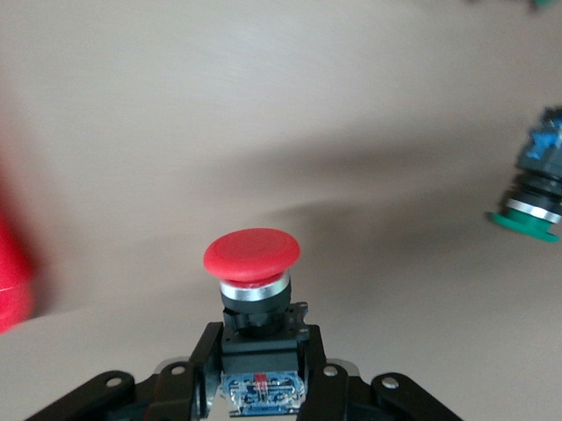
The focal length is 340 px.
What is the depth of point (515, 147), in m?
0.222
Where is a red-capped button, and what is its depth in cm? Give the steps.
Location: (252, 254)
Opposite edges: (212, 274), (290, 235)
Apparent size = √((290 - 212)² + (274 - 235)²) = 87 px
True size ≈ 3.7 cm
Depth = focal length × true size / apparent size = 340 × 3.7 / 87 = 14.5 cm
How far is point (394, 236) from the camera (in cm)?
24.5
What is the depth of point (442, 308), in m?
0.260
